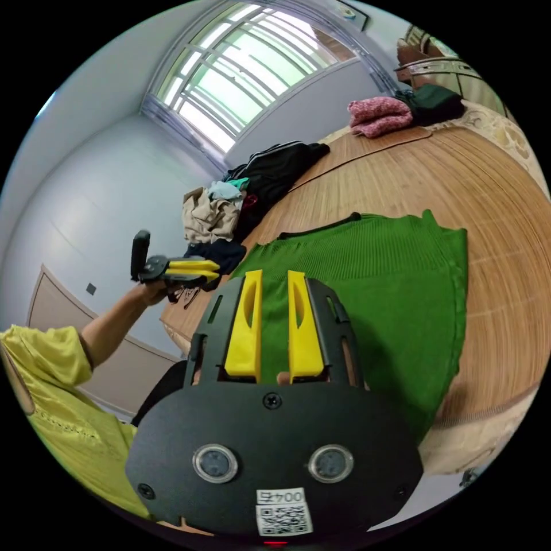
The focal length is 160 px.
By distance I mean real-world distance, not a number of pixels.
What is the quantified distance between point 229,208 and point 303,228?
43.6cm

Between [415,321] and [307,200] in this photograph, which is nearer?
[415,321]

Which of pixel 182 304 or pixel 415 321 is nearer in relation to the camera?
pixel 415 321

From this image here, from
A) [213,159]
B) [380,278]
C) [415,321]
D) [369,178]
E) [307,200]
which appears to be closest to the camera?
[415,321]

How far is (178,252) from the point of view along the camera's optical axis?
1.83 m

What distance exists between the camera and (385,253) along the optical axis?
20.0cm

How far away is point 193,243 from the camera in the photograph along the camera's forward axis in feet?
2.94

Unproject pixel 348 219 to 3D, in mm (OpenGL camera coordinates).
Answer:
(156, 131, -313)

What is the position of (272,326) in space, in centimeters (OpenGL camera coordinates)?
(-0.8, -8.3, -27.6)

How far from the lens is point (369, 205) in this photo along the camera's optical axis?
0.30 meters

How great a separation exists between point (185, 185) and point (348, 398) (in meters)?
2.78

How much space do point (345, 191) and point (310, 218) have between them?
0.439 ft

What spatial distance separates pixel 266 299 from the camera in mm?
329

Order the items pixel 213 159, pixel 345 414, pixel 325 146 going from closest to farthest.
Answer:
pixel 345 414, pixel 325 146, pixel 213 159

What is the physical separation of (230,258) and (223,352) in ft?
2.07

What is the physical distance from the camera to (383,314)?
155 millimetres

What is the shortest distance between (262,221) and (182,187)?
208.7 cm

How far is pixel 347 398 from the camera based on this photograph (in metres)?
0.04

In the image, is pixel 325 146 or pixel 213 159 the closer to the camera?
pixel 325 146

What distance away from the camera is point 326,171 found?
56.5cm

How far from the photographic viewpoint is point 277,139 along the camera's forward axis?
1637mm

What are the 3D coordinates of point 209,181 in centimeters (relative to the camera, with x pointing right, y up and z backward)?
(-112.8, 165.1, -224.7)

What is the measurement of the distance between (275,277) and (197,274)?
0.16 meters
